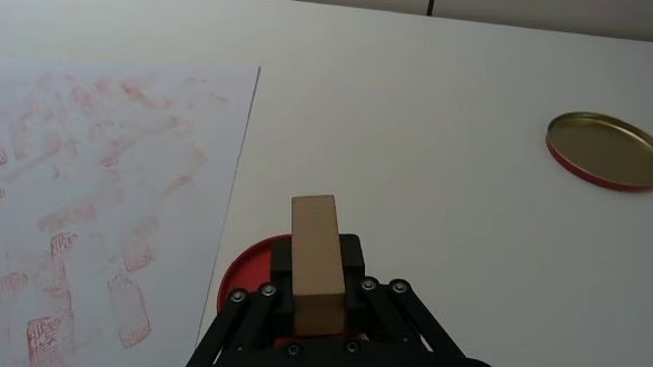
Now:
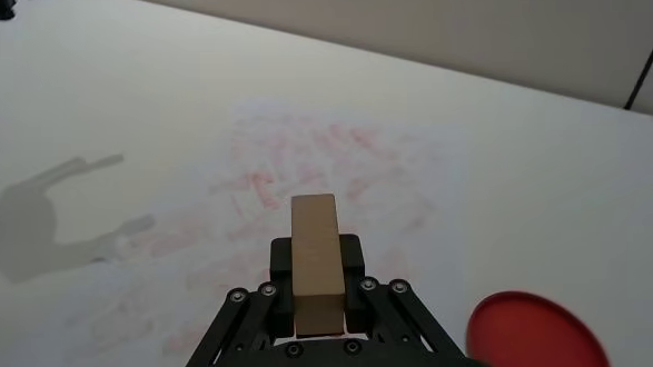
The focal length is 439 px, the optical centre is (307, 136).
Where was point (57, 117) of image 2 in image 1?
out of view
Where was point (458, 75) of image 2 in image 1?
[261, 0]
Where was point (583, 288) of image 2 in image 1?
[362, 211]
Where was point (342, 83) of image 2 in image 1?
[122, 29]
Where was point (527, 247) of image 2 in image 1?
[309, 178]
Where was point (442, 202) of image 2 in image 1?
[219, 147]
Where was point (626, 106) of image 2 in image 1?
[431, 10]
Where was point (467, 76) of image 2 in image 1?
[271, 0]
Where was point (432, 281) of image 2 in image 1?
[192, 243]
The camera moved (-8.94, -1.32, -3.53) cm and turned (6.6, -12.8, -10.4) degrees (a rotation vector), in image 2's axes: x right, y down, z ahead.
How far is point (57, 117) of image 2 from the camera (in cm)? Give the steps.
Same point in image 1: out of view, so can't triangulate
Depth by eye ~ 37.9 cm
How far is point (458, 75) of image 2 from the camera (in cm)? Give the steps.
Same point in image 1: (261, 0)
Lens distortion: small
Corrected for the turn = (261, 0) rotated by (-6.6, 12.8, 10.4) degrees = (379, 56)
Parallax in x = 379 - 458 = -79 px
Pixels from centre = 379 - 307 = 72 px
Depth = (focal length * move right - pixels from centre * move ahead) / parallax = (439 * (-8.94) - 72 * (-3.53)) / (-79) = (-3924.66 - (-254.16)) / (-79) = -3670.5 / (-79) = 46.5 cm
